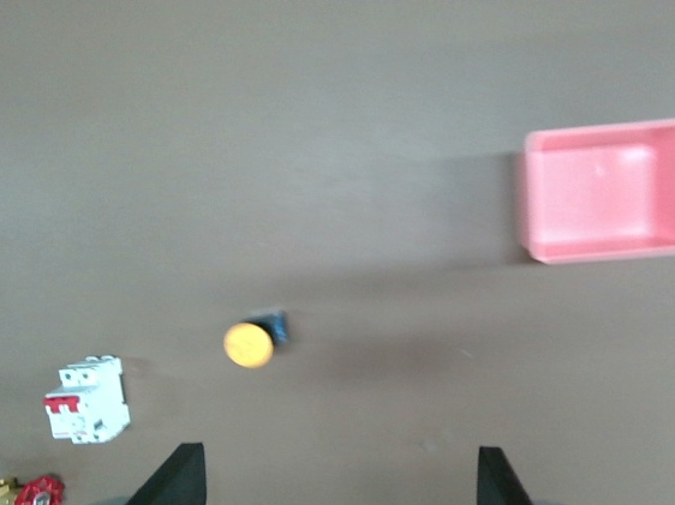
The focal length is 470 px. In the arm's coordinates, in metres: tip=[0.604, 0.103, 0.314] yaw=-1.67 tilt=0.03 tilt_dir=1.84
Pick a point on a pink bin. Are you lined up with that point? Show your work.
Pink bin: at (615, 191)
Where the gripper would land: (372, 308)
Error right in the picture ~ 0.240 m
Error up in the picture ~ 0.117 m
Picture right, in the arm's axes = (cos(yaw), sin(yaw)) = (cos(-1.67), sin(-1.67)) = (-0.099, -0.995)
Picture up, in the arm's axes = (-sin(yaw), cos(yaw)) = (0.995, -0.099)
Move = error right * picture right + error up * picture up = 0.240 * (-0.099, -0.995) + 0.117 * (0.995, -0.099) = (0.093, -0.250) m
New position = tip + move = (0.604, 0.103) + (0.093, -0.250) = (0.697, -0.147) m
Length of the move = sqrt(0.093**2 + (-0.250)**2) = 0.267 m
Lined up (within 0.02 m)? 0.267 >= 0.02, so no
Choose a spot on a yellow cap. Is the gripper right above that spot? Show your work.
Yellow cap: at (249, 347)
Where the gripper would land: (372, 308)
Error right in the picture ~ -0.105 m
Error up in the picture ~ -0.019 m
Picture right, in the arm's axes = (cos(yaw), sin(yaw)) = (cos(-1.67), sin(-1.67)) = (-0.099, -0.995)
Picture up, in the arm's axes = (-sin(yaw), cos(yaw)) = (0.995, -0.099)
Move = error right * picture right + error up * picture up = -0.105 * (-0.099, -0.995) + (-0.019) * (0.995, -0.099) = (-0.009, 0.106) m
New position = tip + move = (0.604, 0.103) + (-0.009, 0.106) = (0.595, 0.209) m
Length of the move = sqrt((-0.009)**2 + 0.106**2) = 0.106 m
Lined up (within 0.02 m)? 0.106 >= 0.02, so no
